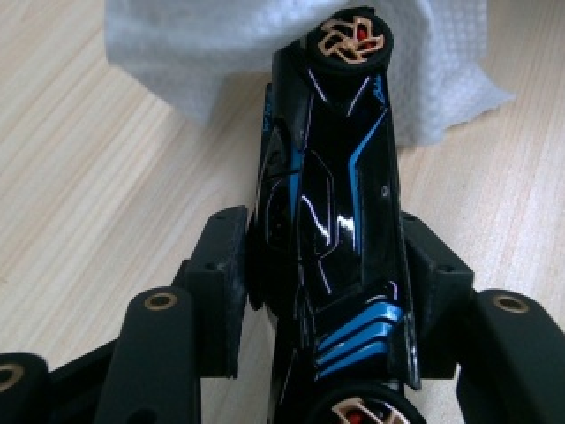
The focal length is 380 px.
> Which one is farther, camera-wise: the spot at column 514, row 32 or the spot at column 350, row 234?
the spot at column 514, row 32
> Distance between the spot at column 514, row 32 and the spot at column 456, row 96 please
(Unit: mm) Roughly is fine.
53 millimeters
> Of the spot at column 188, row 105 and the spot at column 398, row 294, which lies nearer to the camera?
the spot at column 398, row 294
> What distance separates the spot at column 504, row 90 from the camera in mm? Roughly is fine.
164 millimeters
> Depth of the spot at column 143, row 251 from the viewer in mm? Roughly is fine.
150 millimeters
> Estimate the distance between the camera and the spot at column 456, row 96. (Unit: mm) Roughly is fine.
159 millimeters
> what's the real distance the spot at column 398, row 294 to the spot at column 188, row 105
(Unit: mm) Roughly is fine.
111 millimeters
